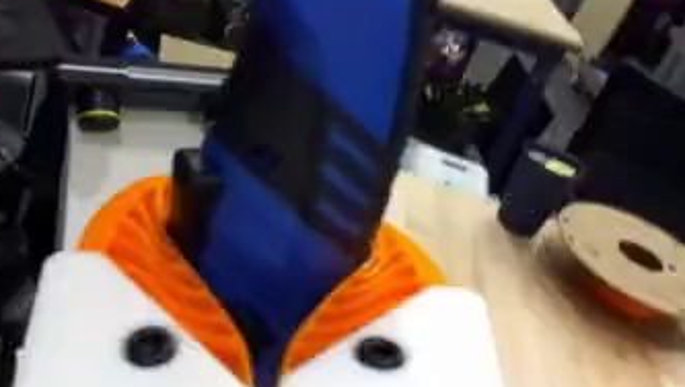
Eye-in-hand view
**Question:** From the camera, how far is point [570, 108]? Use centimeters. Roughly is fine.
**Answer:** around 392 centimeters

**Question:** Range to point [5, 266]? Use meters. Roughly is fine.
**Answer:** around 0.42 meters

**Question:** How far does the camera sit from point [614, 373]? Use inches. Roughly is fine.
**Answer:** around 33 inches

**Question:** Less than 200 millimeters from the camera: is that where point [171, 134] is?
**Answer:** no

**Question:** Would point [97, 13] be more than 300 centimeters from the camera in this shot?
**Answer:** no

